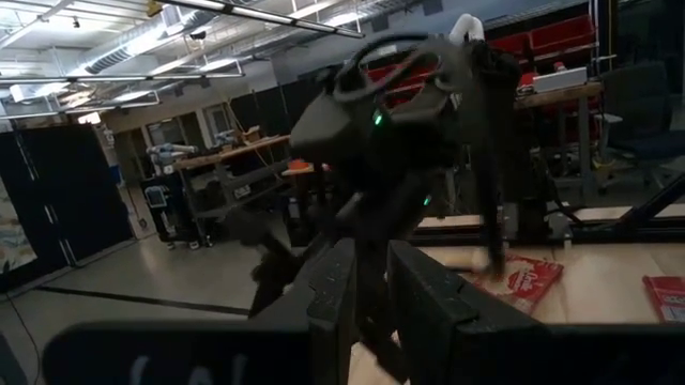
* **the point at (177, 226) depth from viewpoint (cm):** 418
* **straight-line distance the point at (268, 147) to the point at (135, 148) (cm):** 241
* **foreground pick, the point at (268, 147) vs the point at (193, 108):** point at (268, 147)
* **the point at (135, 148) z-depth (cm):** 513
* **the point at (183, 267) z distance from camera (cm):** 362
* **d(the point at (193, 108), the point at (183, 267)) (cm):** 276
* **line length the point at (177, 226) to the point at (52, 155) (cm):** 174
